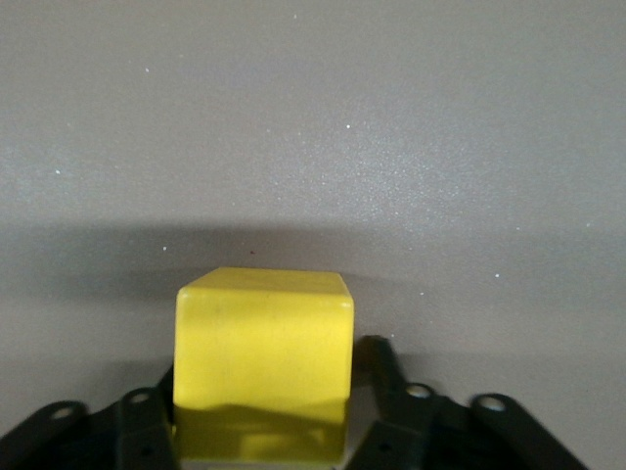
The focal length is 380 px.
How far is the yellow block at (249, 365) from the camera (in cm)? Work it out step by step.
True span ≈ 4.9 cm
Edges: (174, 362), (350, 369)
Span in pixels = √((350 − 174)² + (369 − 362)²) = 176 px
Distance = focal length × true span / span in pixels = 380 × 4.9 / 176 = 10.6 cm
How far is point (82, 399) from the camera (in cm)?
14.6
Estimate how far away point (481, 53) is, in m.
0.150
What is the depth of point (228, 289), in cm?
10.7
